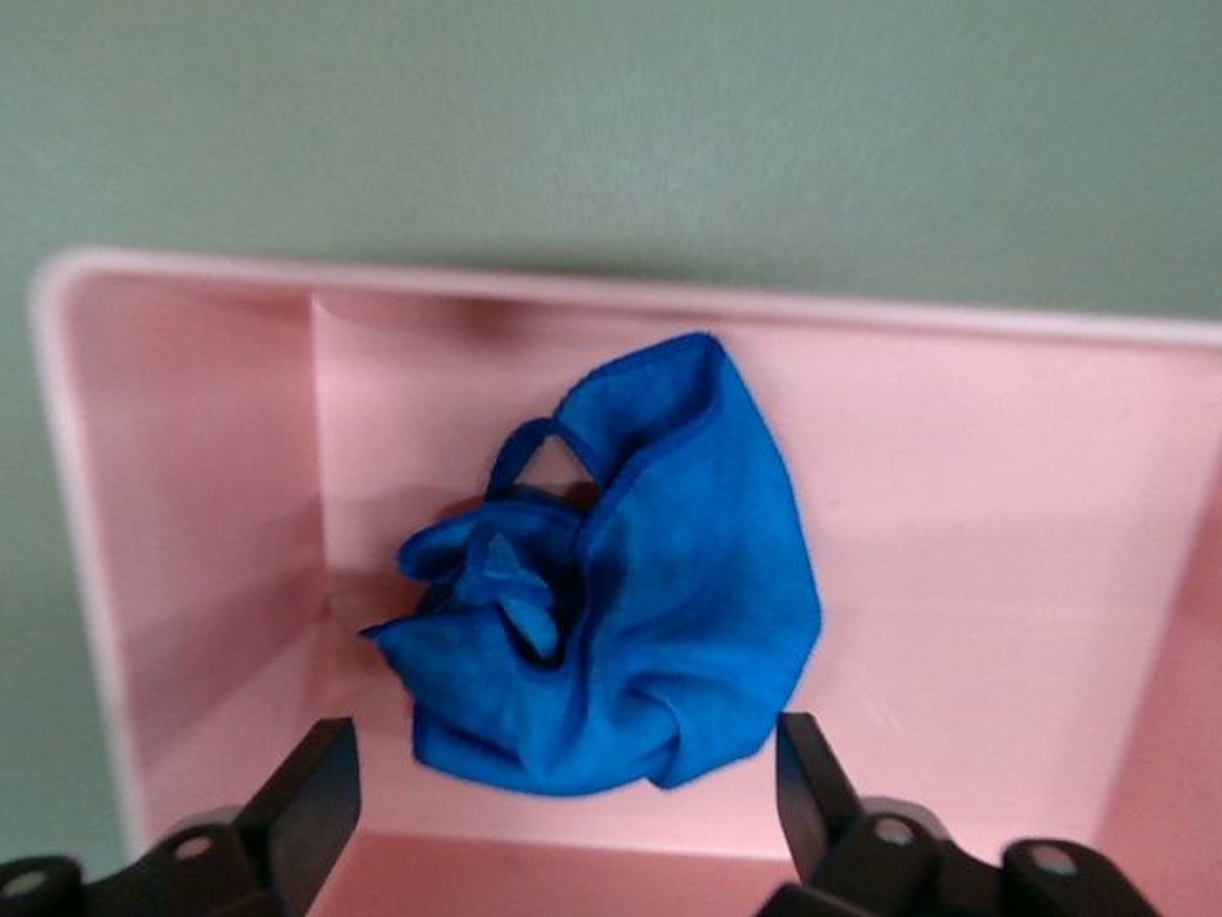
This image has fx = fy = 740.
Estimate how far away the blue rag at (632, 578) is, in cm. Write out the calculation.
Real size ~ 14.2 cm
Endpoints: (401, 678), (794, 509)
Apparent size = sqrt((794 - 401)**2 + (678 - 509)**2) = 428 px
Distance from the camera = focal length * real size / apparent size = 740 * 14.2 / 428 = 24.6 cm
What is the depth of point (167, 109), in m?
0.217
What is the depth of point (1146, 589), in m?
0.257
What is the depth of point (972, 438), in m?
0.242
